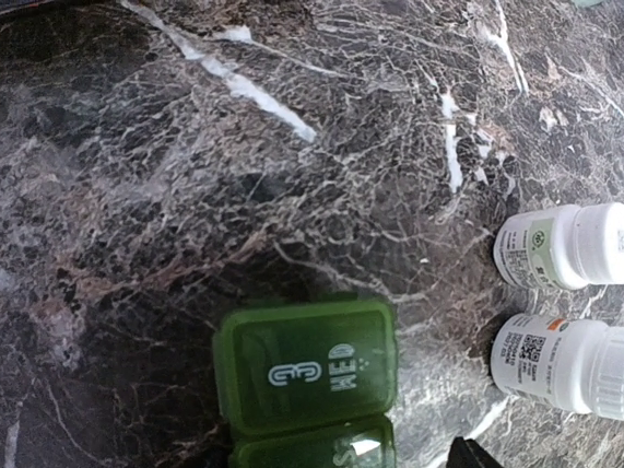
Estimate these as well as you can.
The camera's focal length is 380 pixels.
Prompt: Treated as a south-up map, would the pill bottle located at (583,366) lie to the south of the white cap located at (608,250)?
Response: no

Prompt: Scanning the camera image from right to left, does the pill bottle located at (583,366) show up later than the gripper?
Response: no

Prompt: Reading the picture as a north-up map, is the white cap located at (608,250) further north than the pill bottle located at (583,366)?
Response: yes

